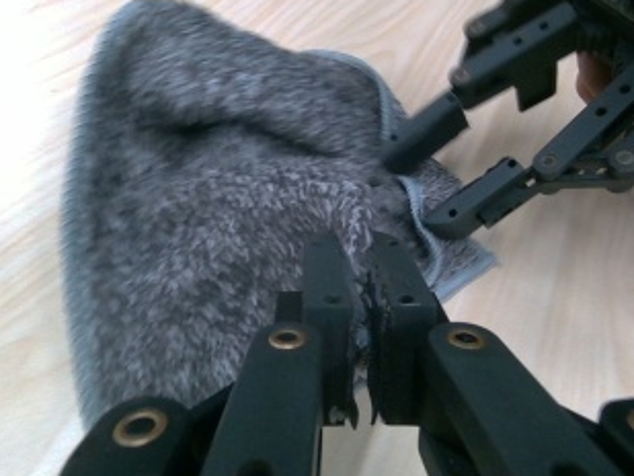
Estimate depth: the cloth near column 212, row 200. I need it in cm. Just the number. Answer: 16.0
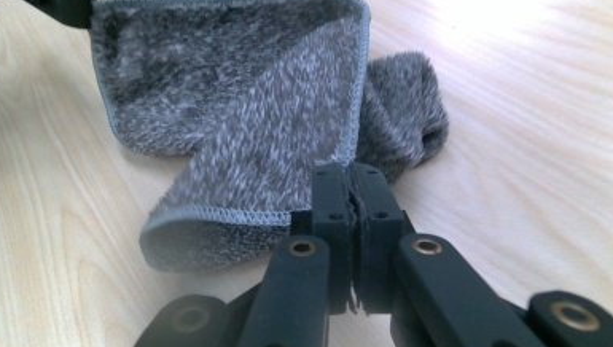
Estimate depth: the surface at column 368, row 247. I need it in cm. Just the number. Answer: 7.6
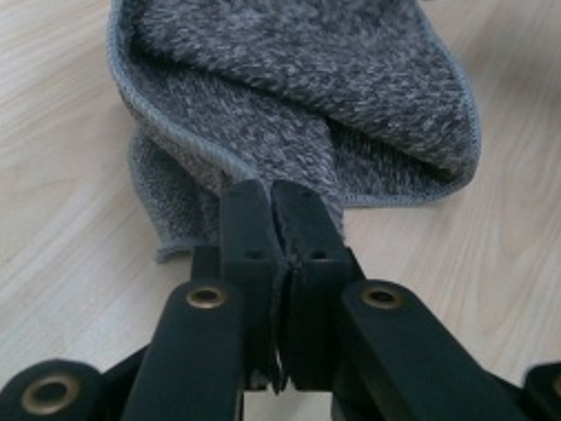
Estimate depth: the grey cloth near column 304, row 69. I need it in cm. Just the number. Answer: 19.5
